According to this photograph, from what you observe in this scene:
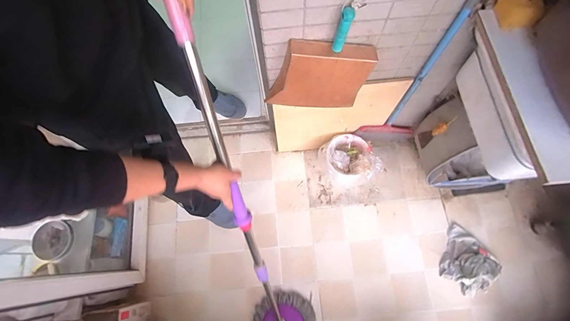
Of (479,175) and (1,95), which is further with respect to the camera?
(479,175)

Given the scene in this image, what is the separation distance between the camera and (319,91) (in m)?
0.82

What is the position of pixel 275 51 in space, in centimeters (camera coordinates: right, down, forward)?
(-2.5, -27.8, 72.5)

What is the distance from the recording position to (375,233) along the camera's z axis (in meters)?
1.22

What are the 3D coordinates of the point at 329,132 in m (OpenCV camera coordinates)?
(0.183, -0.117, 1.179)

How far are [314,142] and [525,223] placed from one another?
0.95 m

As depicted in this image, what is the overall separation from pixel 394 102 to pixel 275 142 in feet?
1.93

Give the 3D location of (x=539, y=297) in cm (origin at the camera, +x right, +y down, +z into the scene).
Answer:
(96.0, 51.7, 107.6)

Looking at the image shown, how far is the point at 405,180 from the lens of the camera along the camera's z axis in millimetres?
1300

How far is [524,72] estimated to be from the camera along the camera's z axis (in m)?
0.57

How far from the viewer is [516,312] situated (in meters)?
1.08

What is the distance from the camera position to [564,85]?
516 mm

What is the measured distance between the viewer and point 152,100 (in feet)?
2.06

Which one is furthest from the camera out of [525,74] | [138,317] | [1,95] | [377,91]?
[138,317]

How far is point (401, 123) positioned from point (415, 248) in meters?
0.53

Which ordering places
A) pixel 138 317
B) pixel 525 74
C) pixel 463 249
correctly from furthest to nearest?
1. pixel 463 249
2. pixel 138 317
3. pixel 525 74

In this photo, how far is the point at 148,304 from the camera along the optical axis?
1.14 m

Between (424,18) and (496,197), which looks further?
(496,197)

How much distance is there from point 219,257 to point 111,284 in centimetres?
39.7

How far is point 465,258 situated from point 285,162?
83.6 cm

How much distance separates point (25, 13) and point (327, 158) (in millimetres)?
999

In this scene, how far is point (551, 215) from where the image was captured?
3.760ft

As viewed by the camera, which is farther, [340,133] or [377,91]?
[340,133]
